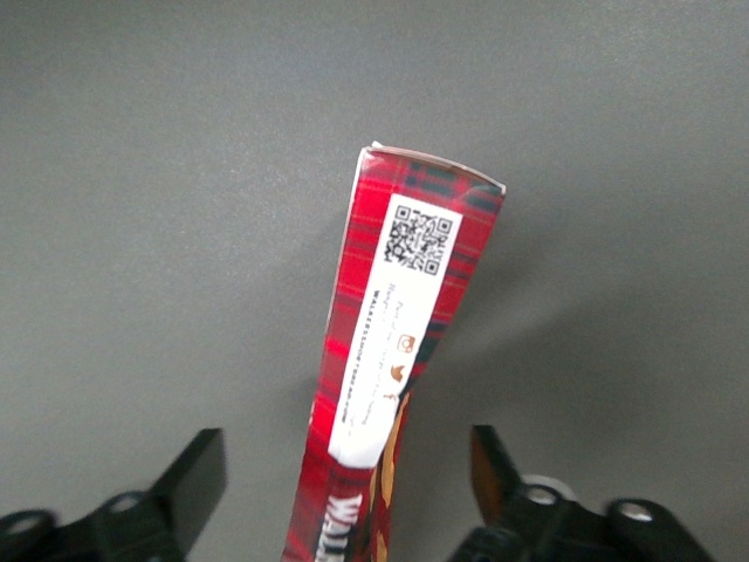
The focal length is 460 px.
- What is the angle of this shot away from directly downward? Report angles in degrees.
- 8 deg
